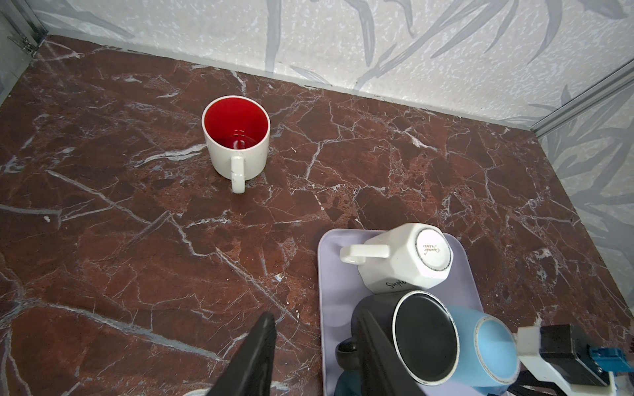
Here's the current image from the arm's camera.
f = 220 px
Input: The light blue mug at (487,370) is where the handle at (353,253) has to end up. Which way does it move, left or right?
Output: Right
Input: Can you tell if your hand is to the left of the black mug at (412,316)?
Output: Yep
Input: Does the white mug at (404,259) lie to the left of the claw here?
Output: Nope
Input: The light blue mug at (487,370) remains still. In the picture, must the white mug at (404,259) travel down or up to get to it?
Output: Down
